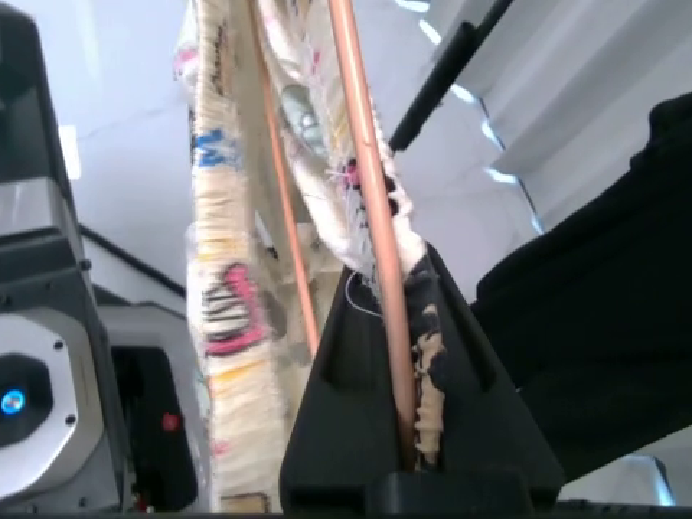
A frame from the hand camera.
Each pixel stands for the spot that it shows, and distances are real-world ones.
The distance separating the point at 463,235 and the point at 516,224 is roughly 0.7 ft.
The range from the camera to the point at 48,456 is 1.1 ft.
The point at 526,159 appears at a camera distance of 5.1 ft.
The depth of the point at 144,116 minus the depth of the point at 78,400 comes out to 3.1 ft.
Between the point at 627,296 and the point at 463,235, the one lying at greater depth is the point at 463,235.
